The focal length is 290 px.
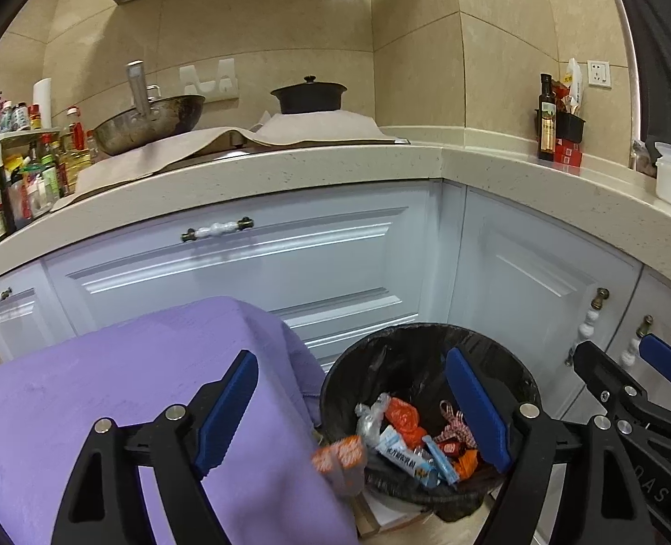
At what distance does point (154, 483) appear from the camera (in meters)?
0.136

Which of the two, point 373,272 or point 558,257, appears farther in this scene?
point 373,272

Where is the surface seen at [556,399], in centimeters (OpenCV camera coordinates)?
(33.6, 19.4, 30.5)

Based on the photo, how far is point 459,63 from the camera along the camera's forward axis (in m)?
0.482

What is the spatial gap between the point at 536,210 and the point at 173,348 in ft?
1.631

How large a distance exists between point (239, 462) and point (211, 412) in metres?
0.135

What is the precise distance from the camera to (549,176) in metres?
0.262

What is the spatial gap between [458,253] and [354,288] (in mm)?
221

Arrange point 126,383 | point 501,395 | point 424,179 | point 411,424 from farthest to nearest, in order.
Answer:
point 424,179 → point 411,424 → point 126,383 → point 501,395

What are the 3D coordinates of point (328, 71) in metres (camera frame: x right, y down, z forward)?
(-0.035, -0.715, 0.829)

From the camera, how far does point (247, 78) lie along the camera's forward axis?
0.765 metres

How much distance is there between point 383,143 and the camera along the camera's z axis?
47.1 centimetres

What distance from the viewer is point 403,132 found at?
771mm

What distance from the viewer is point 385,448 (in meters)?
0.345

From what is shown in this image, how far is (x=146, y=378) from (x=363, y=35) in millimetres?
1174

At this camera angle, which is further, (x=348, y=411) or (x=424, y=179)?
(x=424, y=179)

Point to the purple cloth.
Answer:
(115, 385)

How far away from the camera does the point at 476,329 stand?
0.506m
